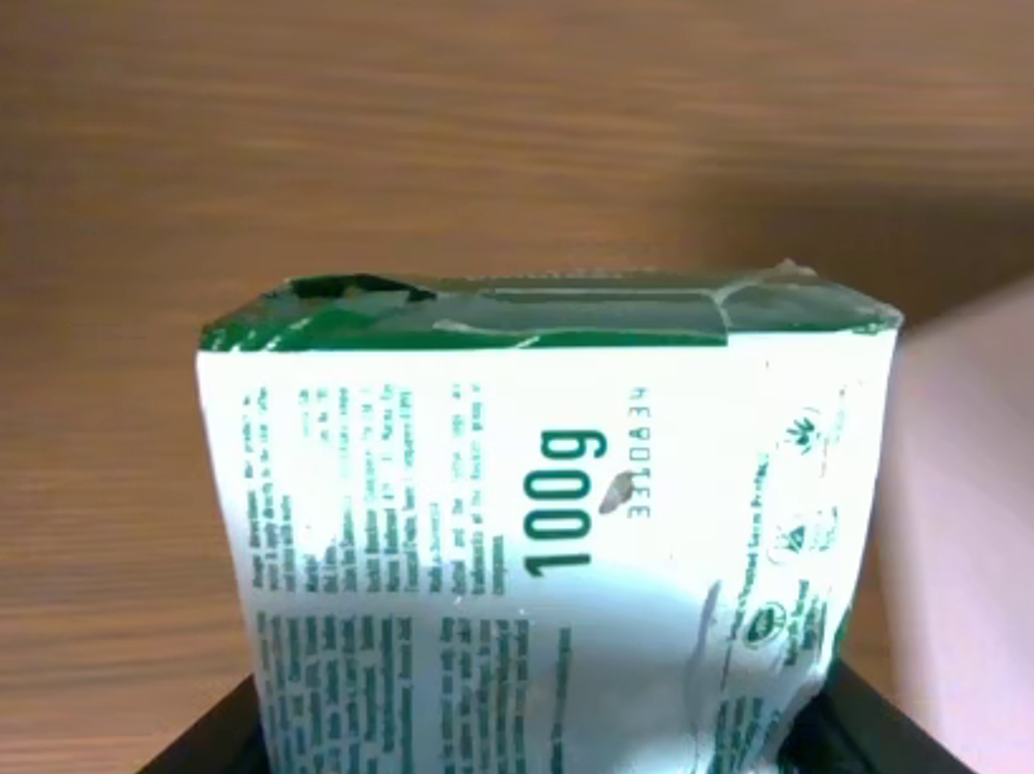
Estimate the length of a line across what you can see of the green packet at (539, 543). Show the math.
Actual size ≈ 5.1 cm
Endpoints: (233, 547), (862, 540)
Size in the image = √((862 − 233)² + (547 − 540)²) = 629 px
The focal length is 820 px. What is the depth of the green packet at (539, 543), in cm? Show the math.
Distance from the camera = focal length × actual size ÷ size in the image = 820 × 5.1 ÷ 629 = 6.6 cm
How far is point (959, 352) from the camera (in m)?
0.249
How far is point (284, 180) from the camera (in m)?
0.269
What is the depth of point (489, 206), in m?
0.278
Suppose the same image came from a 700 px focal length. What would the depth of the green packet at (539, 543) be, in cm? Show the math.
Distance from the camera = focal length × actual size ÷ size in the image = 700 × 5.1 ÷ 629 = 5.7 cm
